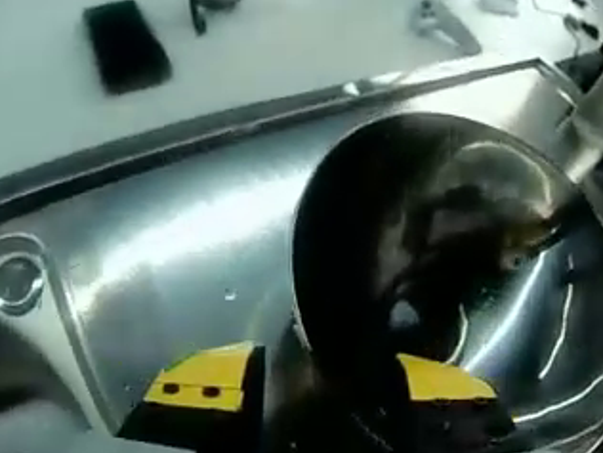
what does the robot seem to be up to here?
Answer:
handling a pan at a sink
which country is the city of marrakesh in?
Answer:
morocco
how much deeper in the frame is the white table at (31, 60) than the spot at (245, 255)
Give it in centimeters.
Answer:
About 9.2 centimetres.
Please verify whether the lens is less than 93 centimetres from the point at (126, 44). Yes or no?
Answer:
Yes.
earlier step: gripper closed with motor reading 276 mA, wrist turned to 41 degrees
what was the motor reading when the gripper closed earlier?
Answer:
the motor reading was 276 mA.
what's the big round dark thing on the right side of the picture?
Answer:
a dark pan
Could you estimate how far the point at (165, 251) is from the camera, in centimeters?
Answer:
About 23.9 centimetres.
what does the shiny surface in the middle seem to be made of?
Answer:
it looks like stainless steel or some other shiny metal.
